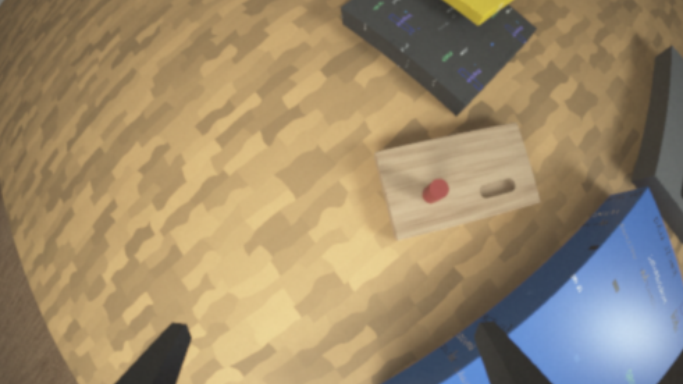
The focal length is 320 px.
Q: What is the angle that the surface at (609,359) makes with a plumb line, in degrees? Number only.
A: 90
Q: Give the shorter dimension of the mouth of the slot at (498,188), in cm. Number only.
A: 1
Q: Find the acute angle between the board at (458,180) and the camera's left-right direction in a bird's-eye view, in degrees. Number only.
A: 13
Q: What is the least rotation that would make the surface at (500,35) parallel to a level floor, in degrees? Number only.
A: 0
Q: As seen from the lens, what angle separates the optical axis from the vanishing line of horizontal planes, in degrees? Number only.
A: 81
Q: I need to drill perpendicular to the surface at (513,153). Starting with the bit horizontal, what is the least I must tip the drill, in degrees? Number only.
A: 90
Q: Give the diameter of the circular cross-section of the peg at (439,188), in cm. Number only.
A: 1
